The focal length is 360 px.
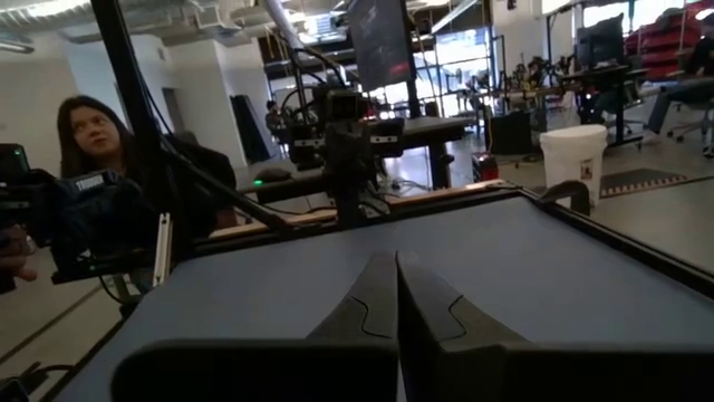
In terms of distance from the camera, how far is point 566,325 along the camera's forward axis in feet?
1.23

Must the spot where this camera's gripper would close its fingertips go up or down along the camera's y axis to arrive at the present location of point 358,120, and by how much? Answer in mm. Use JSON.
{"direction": "up", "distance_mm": 159}

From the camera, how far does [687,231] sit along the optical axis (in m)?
2.24

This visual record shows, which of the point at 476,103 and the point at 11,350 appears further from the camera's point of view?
the point at 476,103

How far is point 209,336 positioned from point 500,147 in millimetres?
4796

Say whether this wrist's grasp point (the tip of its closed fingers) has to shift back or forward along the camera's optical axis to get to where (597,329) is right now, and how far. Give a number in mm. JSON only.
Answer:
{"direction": "forward", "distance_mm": 252}

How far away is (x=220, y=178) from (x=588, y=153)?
2.65 meters

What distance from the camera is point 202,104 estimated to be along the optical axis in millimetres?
5268

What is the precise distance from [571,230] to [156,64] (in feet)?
19.08

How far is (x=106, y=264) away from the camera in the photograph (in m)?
0.78

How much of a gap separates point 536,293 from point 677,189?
343.7 cm

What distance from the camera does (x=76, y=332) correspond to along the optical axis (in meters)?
2.27

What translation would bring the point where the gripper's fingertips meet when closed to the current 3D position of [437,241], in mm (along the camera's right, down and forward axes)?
(125, 49, 526)

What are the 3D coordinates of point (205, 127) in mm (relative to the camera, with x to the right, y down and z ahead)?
(-2271, -1109, 5325)

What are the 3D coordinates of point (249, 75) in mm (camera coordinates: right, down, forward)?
(-1635, -1885, 5340)

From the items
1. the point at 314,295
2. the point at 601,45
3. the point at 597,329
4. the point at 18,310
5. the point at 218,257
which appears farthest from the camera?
the point at 601,45

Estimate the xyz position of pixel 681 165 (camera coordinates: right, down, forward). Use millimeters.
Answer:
(3093, -361, 3465)

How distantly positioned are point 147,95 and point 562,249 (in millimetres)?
779

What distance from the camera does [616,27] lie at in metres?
4.00

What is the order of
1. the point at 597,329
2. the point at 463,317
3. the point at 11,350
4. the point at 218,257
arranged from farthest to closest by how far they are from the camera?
the point at 11,350
the point at 218,257
the point at 597,329
the point at 463,317

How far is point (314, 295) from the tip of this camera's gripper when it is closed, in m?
0.44

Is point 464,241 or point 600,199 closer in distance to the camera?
point 464,241

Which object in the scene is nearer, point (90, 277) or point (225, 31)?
point (90, 277)

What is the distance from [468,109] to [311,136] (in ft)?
15.61

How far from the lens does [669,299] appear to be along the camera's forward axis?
38.6 cm

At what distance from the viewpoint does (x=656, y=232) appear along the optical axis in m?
2.30

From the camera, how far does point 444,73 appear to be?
4.91 metres
